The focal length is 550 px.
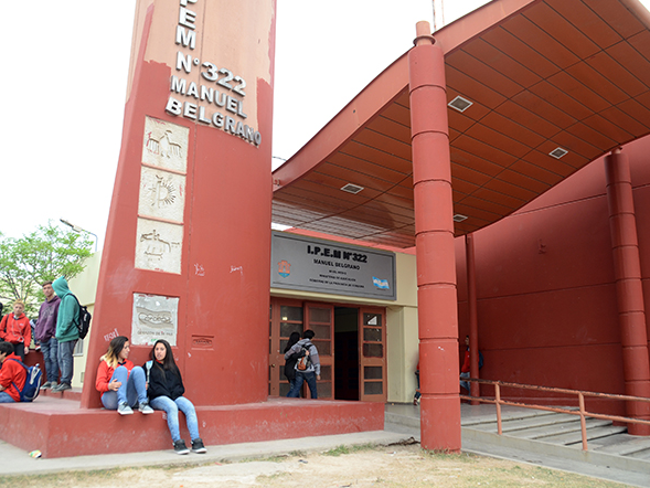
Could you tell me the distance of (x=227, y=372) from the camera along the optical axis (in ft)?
25.3

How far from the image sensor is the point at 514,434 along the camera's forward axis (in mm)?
9372

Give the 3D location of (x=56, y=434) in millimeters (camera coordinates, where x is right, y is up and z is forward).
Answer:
(-2687, -1908, 5579)

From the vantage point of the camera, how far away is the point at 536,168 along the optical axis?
12271 mm

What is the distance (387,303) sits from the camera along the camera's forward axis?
13773 millimetres

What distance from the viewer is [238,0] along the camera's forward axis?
28.6 ft

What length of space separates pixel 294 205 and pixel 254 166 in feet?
16.0

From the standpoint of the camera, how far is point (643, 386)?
1081cm

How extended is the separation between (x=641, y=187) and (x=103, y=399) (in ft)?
37.7

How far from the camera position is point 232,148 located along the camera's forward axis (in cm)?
828

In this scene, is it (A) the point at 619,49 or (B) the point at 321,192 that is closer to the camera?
(A) the point at 619,49

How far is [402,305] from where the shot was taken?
1408 centimetres

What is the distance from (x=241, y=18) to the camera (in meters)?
8.66

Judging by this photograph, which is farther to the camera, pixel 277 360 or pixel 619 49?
pixel 277 360

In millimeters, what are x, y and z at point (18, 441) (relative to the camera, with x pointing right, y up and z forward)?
(-3322, -2134, 6037)

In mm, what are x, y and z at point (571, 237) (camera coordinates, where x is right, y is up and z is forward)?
(5999, 147, 13307)

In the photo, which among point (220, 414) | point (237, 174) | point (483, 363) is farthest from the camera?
point (483, 363)

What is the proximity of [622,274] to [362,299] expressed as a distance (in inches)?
223

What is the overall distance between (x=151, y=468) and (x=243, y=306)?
2965 millimetres

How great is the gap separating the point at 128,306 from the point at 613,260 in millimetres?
10387

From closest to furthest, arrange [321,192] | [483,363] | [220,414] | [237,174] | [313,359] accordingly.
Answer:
[220,414]
[237,174]
[313,359]
[321,192]
[483,363]

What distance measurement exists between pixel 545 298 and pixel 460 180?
3924mm
